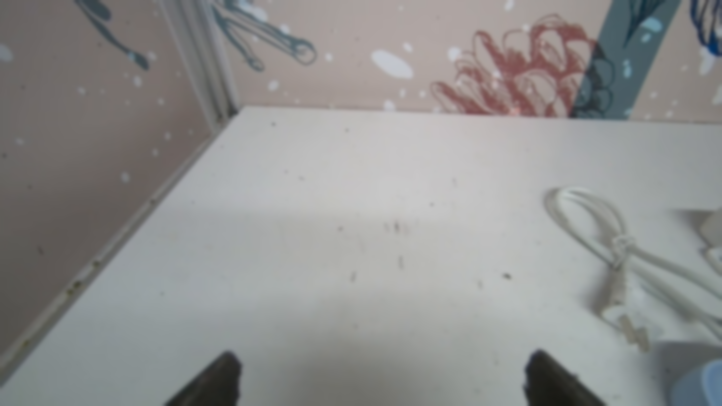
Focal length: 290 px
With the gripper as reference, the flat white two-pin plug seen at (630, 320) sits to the right.
